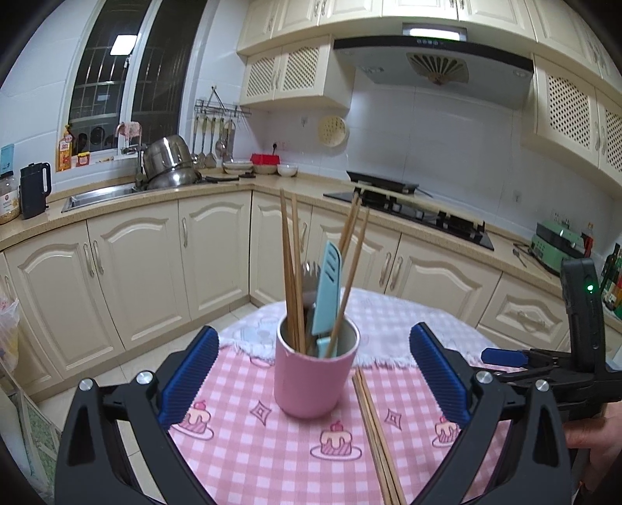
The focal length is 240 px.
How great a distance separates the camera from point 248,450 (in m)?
0.180

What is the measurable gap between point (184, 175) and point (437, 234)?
1.148 meters

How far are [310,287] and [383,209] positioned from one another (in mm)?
793

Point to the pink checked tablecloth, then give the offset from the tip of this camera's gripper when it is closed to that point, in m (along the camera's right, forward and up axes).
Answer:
(271, 455), offset (-0.042, 0.049, -0.163)

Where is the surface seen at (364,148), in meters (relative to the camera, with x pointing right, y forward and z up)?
(0.316, 1.360, 0.699)

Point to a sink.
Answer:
(101,194)

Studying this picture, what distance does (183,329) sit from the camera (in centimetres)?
112.9

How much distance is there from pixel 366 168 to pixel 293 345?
1.383 meters

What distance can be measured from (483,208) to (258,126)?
1.701 meters

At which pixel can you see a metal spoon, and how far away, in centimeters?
[310,272], 25.2 centimeters

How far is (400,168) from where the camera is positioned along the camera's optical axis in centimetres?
126.9

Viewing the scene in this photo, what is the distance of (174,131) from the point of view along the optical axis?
4.135 feet

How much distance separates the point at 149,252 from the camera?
84.8 cm

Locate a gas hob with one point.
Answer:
[411, 209]

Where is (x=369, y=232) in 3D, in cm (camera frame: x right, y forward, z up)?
(21.4, 90.0, 10.7)

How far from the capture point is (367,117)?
4.178 feet

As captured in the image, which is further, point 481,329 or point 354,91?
point 354,91

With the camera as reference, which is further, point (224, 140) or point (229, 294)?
point (224, 140)

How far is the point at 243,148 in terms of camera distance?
1.674 meters

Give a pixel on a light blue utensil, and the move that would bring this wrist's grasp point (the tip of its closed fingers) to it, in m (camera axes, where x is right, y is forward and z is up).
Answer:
(327, 287), offset (0.015, 0.115, 0.006)

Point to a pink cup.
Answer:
(313, 382)

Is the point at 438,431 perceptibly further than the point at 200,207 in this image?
No

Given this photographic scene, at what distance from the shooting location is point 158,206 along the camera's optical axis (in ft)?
2.704
